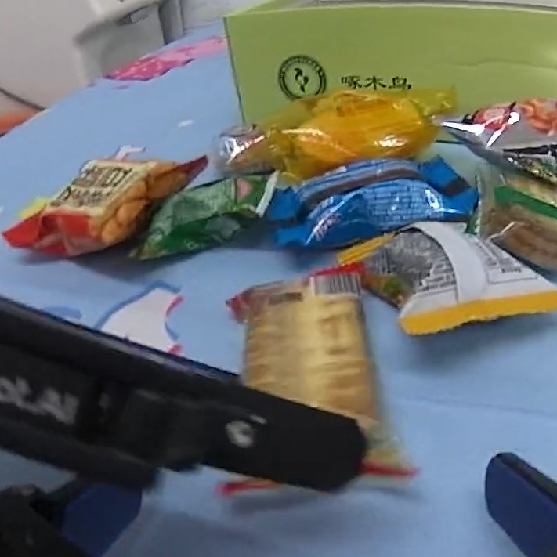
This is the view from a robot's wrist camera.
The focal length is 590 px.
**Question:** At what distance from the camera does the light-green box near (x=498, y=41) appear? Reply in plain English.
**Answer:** Estimated at 12.2 in.

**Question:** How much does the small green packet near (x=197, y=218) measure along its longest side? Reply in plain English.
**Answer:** 2.5 in end to end.

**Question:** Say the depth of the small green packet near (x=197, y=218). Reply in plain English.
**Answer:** That's 11.0 in.

